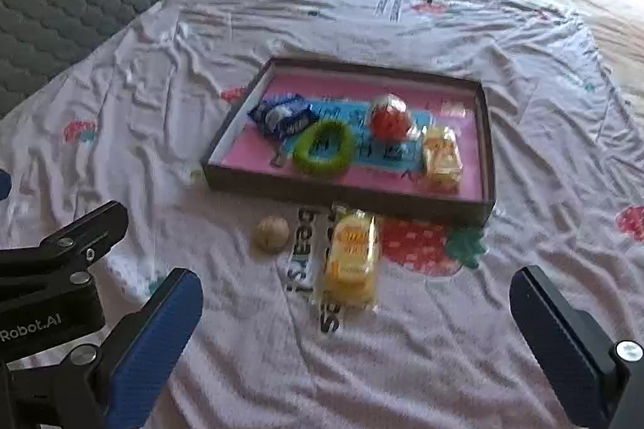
The true width of the yellow snack packet at (350, 270) is 4.0cm.
